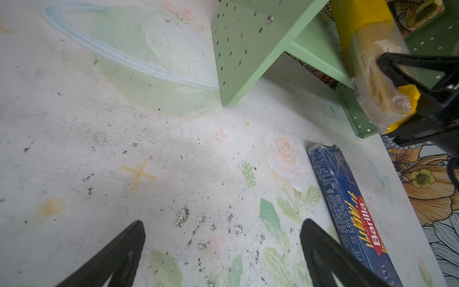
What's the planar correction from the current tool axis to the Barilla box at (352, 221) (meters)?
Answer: Move the gripper 0.209 m to the right and 0.140 m down.
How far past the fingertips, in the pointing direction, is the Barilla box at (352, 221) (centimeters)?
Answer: Close to 11.1 cm.
